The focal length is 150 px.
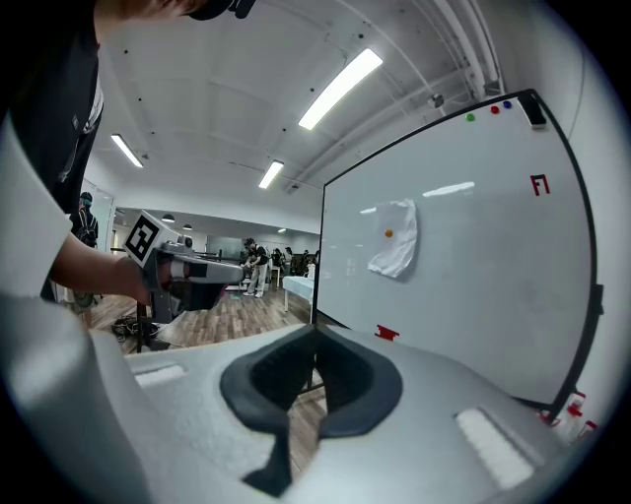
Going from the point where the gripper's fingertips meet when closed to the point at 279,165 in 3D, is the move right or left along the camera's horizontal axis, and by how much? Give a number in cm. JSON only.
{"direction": "left", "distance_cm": 69.2}

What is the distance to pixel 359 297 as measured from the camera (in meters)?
0.68

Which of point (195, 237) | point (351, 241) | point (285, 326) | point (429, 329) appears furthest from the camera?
point (195, 237)

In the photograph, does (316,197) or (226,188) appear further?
(316,197)

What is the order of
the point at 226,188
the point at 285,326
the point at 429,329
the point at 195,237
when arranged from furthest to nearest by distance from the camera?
the point at 195,237
the point at 226,188
the point at 285,326
the point at 429,329

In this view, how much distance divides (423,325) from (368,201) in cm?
57.3

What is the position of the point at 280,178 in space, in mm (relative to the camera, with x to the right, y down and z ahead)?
(-1096, -2200, 4231)

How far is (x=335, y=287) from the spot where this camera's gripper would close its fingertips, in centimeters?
76.2

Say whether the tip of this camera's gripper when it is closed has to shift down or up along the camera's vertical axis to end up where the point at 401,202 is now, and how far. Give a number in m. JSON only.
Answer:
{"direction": "up", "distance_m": 0.242}

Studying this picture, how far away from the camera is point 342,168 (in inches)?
138.03

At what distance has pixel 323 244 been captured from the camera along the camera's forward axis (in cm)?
99.9

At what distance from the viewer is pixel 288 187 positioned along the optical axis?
14.833 feet

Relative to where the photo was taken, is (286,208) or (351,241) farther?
(286,208)

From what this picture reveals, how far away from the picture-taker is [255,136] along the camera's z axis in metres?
2.67

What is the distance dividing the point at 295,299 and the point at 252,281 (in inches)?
52.78

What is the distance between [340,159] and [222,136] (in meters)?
2.81

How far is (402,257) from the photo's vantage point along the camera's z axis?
1.566 feet

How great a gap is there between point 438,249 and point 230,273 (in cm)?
55.2

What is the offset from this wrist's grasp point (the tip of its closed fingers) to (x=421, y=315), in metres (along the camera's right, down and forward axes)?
(0.361, 0.167, 0.311)

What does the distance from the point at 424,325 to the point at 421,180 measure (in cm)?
51.0

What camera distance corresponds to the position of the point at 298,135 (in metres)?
2.65

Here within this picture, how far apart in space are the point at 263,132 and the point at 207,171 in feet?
7.72

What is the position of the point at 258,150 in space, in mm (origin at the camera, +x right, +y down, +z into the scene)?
(-1410, -2465, 3116)

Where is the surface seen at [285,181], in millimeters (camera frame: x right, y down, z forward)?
(-965, -2155, 4359)

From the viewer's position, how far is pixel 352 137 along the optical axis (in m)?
2.40

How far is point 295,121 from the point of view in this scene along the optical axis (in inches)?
90.10

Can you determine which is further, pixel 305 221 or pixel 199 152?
pixel 305 221
